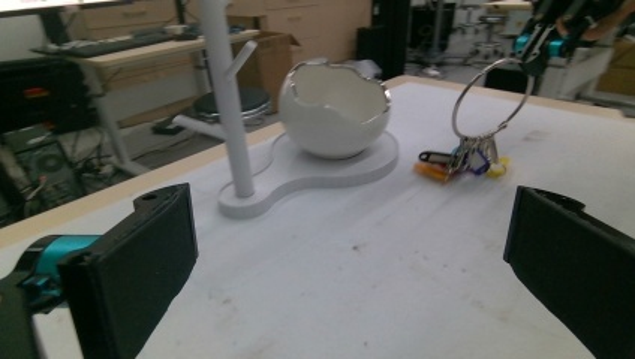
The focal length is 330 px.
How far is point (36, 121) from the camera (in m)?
2.04
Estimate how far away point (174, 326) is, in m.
0.23
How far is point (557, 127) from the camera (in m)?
0.49
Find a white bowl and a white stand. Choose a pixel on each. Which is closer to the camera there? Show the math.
White bowl: at (322, 117), depth ~ 34.4 cm
White stand: at (297, 171), depth ~ 38.2 cm
Depths: 34.4 < 38.2
Closer to the camera: white bowl
